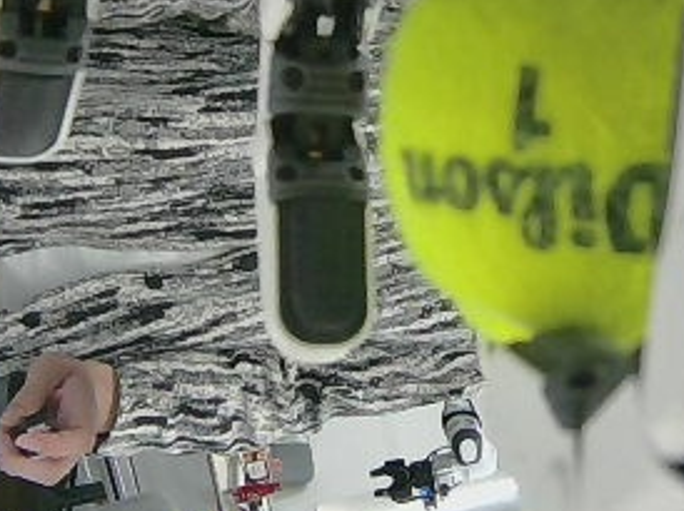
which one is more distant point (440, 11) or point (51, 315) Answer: Point (51, 315)
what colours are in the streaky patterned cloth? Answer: black, white and grey
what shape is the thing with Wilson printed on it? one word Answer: round
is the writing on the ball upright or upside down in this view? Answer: upside down
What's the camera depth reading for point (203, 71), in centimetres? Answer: 88.5 centimeters
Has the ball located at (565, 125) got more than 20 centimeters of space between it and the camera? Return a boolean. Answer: False
